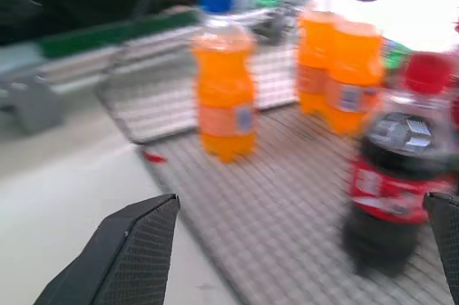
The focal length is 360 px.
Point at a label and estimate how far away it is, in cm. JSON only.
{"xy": [217, 121], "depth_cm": 34.0}
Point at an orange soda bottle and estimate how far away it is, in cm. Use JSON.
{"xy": [316, 17], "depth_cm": 39.0}
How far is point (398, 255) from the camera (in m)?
0.240
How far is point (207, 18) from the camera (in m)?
0.304
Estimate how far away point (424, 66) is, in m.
0.188
